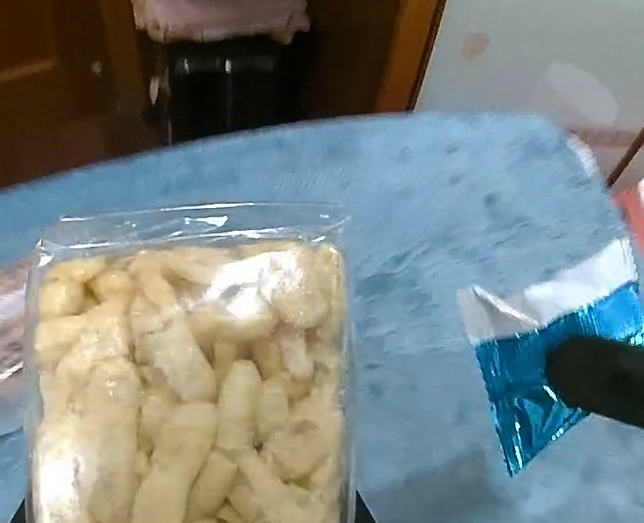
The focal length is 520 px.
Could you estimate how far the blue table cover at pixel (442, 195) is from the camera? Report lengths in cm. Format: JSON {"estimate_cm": 37.7}
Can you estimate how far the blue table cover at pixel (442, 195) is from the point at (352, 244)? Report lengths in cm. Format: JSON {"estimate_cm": 9.0}
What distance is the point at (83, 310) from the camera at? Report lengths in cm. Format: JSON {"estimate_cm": 8.7}
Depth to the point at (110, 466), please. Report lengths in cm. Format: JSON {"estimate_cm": 7.7}
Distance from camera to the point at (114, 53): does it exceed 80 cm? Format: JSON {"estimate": true}
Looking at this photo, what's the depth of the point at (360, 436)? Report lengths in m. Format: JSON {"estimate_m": 0.268}
